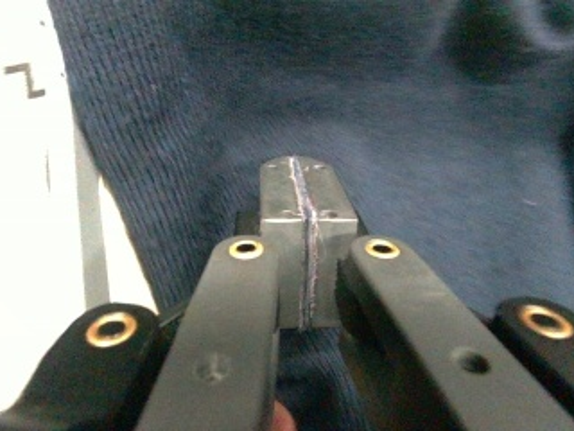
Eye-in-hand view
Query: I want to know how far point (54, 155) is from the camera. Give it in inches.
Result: 5.6 in
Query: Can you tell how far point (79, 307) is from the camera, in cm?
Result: 13.2 cm
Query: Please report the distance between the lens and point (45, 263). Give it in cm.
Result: 13.5 cm
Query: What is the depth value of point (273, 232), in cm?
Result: 9.0 cm
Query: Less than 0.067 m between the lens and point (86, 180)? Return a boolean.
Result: false
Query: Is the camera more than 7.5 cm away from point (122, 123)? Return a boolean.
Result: true
